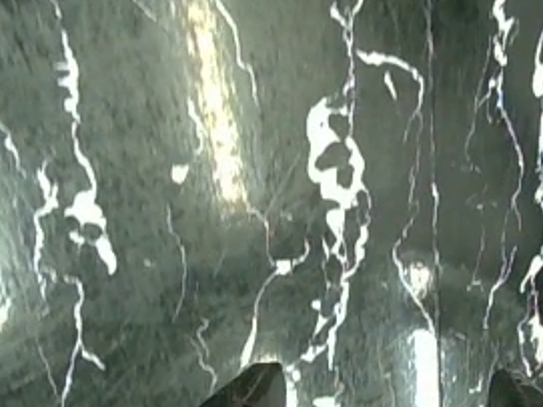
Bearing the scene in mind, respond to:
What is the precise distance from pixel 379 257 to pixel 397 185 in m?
0.030

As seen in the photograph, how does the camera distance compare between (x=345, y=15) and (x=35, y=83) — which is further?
(x=345, y=15)

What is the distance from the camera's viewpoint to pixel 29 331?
0.233m

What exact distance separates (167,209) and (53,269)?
0.126 feet

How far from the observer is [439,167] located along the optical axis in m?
0.322

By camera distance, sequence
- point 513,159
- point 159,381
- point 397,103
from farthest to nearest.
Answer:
point 513,159 > point 397,103 > point 159,381

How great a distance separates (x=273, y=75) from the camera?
0.260 metres

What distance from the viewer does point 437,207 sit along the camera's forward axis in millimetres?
330

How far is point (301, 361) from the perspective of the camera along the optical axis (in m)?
0.304

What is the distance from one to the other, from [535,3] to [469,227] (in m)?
0.101

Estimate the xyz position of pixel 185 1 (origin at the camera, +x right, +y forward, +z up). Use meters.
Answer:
(-0.023, 0.235, 0.057)

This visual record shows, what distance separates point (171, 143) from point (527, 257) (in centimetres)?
21.7

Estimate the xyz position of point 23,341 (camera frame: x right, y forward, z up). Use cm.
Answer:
(-7.0, 23.2, -4.0)

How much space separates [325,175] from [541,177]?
0.463 ft

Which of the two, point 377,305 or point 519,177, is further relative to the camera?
point 519,177

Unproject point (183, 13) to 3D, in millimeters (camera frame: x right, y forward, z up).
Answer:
(-24, 236, 54)

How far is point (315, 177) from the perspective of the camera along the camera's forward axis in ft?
0.928

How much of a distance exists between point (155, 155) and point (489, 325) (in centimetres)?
21.3

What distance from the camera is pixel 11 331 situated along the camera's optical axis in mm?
230

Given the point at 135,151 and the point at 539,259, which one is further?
the point at 539,259

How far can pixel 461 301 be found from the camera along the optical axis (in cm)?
36.0

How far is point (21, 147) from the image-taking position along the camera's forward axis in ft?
0.716

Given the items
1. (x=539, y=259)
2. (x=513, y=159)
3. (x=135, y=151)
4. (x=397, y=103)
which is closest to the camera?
(x=135, y=151)
